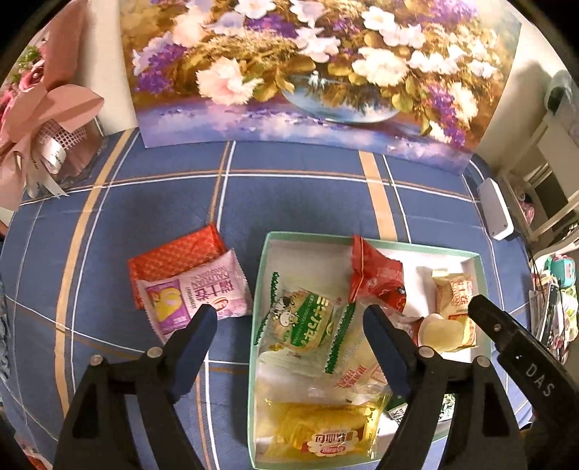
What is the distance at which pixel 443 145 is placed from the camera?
28.9 centimetres

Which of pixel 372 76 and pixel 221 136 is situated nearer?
pixel 372 76

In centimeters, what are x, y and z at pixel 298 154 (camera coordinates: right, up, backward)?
(1.4, 13.5, -30.1)

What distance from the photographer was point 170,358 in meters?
0.064

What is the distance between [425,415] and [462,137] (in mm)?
427

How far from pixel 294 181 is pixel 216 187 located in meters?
0.101

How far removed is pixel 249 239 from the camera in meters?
0.241

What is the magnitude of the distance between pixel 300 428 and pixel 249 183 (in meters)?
0.270

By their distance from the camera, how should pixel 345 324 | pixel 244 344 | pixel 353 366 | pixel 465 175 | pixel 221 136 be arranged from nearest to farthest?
pixel 353 366 → pixel 345 324 → pixel 244 344 → pixel 221 136 → pixel 465 175

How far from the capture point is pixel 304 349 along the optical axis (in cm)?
16.1

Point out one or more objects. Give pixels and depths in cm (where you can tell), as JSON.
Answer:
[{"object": "pink wrapped bouquet", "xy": [40, 119]}, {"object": "red packet", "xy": [174, 253], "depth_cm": 21.6}, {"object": "pink packet", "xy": [197, 297], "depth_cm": 17.7}, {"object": "green-and-white packet", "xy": [304, 322], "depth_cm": 16.7}, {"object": "flower painting", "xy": [311, 72], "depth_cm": 21.7}]

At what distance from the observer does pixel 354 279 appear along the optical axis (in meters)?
0.185

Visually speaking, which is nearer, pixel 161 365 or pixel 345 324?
pixel 161 365

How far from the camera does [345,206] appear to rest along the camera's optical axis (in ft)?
0.887

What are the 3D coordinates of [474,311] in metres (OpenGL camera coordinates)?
(0.133, -0.046, -0.113)

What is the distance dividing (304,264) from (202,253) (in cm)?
10.7

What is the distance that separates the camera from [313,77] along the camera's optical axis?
0.731ft

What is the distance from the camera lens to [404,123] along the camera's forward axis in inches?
10.55
